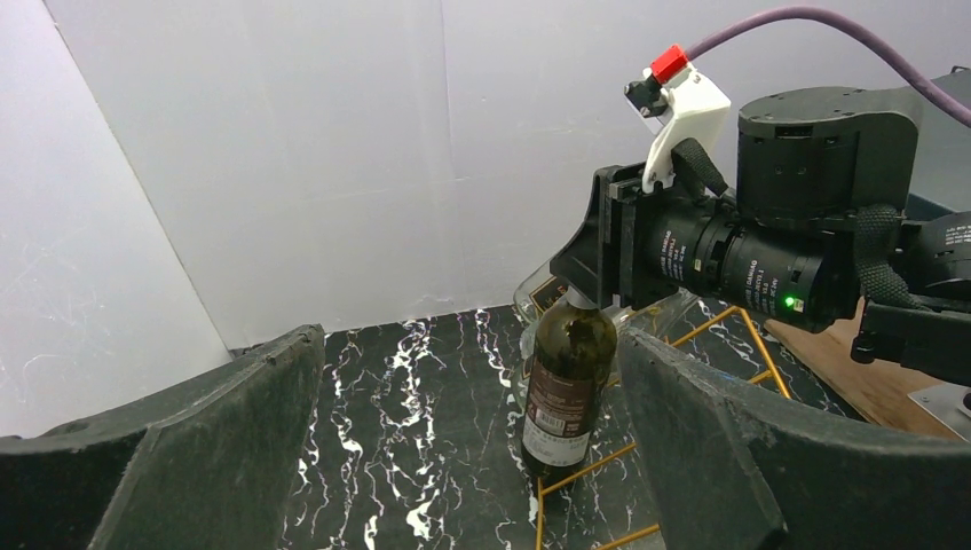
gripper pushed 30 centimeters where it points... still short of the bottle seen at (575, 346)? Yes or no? no
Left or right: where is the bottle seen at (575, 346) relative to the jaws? right
